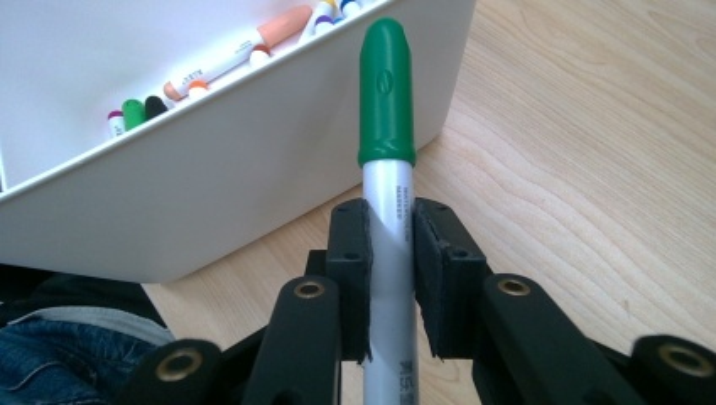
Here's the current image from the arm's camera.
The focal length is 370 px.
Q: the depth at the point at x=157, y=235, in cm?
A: approx. 17.6 centimetres
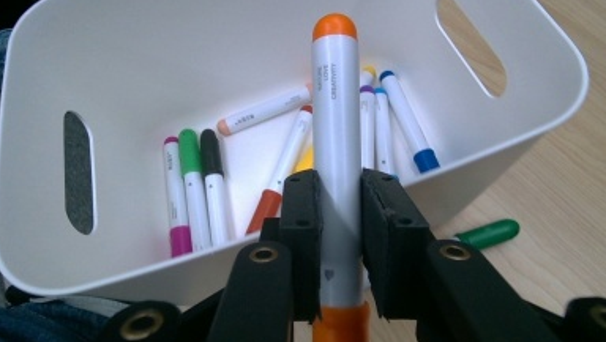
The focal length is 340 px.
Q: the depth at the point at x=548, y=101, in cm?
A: approx. 15.9 centimetres
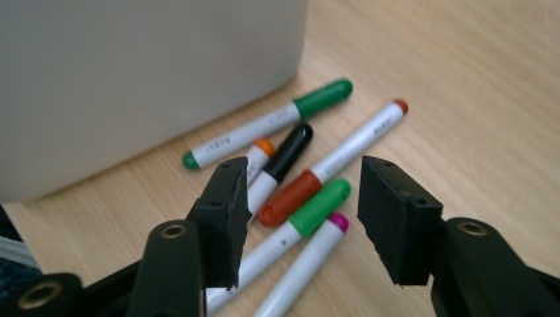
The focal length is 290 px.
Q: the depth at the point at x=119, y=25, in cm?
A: approx. 10.6 centimetres
